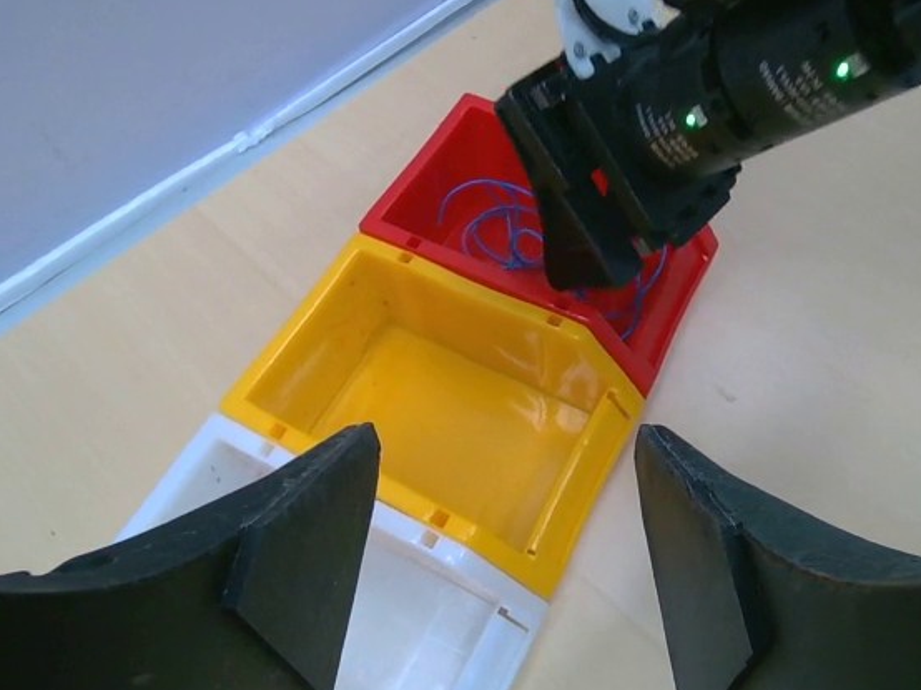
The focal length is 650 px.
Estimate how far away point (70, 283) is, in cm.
44.2
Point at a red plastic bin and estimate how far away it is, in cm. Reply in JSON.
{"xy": [469, 148], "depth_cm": 40.9}
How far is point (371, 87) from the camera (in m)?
0.518
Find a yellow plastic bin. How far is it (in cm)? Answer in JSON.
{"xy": [502, 413], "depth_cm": 38.9}
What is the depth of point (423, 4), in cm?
55.0
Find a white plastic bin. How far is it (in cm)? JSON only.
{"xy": [444, 629], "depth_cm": 33.7}
